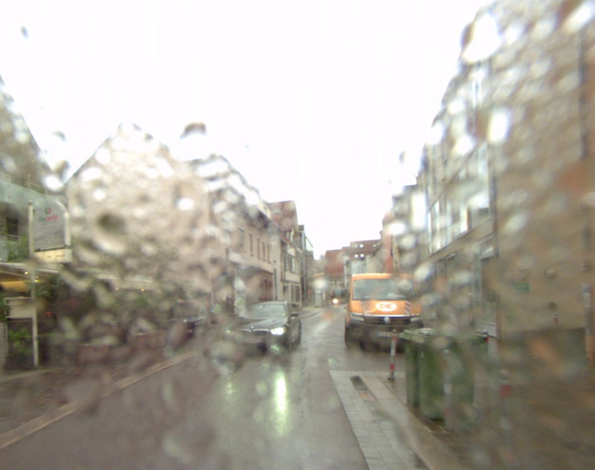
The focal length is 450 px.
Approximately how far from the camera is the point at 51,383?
26.3ft

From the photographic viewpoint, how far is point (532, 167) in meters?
14.9

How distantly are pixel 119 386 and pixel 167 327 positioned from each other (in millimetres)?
7625

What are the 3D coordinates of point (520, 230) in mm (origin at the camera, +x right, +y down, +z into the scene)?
(5828, 27, 14698)

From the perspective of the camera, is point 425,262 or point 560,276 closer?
point 560,276

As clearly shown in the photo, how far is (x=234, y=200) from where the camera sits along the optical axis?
25.2 meters

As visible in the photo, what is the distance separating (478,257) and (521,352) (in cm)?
460

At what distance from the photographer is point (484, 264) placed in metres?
17.1

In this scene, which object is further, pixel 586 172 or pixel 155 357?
pixel 155 357

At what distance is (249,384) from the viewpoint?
8.45m

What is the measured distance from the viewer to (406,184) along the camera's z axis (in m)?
51.3

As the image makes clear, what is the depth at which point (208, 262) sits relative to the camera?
2211cm

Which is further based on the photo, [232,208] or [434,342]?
[232,208]

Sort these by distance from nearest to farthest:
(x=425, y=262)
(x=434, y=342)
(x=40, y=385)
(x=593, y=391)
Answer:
(x=434, y=342) → (x=40, y=385) → (x=593, y=391) → (x=425, y=262)

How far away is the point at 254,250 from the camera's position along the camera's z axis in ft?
102

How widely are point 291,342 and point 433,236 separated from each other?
56.1 feet

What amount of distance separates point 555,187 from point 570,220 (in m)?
0.98

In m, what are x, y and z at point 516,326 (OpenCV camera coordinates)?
(5.82, 2.69, 14.37)

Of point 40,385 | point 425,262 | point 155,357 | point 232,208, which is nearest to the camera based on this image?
point 40,385

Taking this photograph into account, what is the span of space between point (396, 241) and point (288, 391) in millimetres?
44074

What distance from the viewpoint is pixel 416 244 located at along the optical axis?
121 ft

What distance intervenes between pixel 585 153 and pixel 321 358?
6711 millimetres

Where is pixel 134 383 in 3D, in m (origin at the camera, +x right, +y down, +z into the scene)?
(-3.27, 2.92, 8.28)
